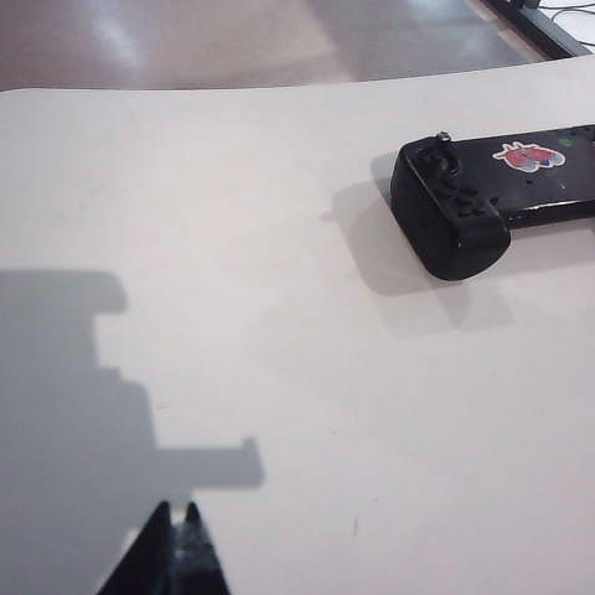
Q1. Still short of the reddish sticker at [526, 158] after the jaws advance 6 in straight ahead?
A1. yes

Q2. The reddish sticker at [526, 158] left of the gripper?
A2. no

